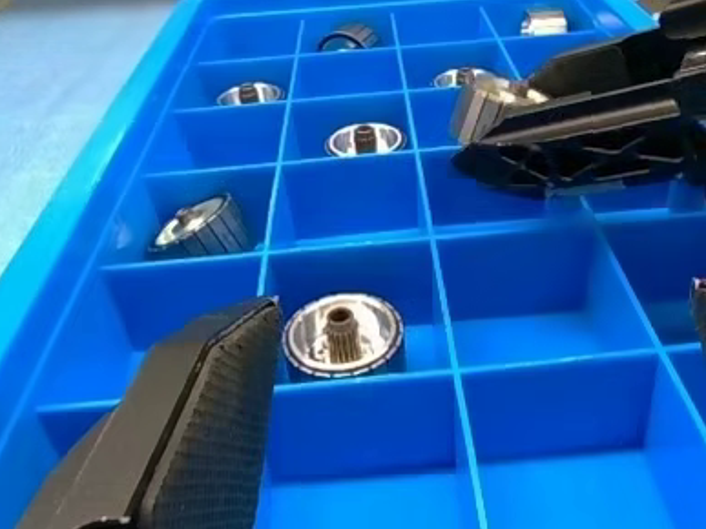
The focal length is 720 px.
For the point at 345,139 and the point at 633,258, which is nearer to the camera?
the point at 633,258

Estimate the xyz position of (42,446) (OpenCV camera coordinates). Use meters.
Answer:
(-0.069, 0.041, 0.173)

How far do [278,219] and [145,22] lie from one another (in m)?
0.35

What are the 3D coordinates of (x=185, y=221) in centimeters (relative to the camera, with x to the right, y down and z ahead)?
(-5.5, -1.5, 24.7)

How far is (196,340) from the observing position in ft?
0.29

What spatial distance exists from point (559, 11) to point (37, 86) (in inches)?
12.29

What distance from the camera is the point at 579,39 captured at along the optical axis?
0.33 metres

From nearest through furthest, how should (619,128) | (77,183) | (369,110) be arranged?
(619,128) < (77,183) < (369,110)

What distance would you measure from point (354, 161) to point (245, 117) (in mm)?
61

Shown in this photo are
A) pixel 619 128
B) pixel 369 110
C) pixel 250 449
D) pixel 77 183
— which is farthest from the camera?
pixel 369 110

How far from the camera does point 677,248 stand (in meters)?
0.21

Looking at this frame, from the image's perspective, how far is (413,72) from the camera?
1.067 feet

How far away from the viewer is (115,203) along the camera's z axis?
23.5 cm

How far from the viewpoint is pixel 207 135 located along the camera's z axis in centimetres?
29.3

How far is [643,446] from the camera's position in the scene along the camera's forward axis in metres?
0.19

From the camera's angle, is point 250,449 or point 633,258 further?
point 633,258

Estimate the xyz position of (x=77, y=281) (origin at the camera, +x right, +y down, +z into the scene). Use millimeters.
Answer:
(-74, 4, 205)

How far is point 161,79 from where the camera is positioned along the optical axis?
296 mm

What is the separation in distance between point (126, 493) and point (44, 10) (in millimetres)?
582

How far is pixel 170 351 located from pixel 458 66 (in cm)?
27.2

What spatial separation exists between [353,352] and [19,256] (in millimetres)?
93

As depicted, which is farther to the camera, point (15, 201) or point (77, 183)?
point (15, 201)

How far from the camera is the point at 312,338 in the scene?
0.21 metres
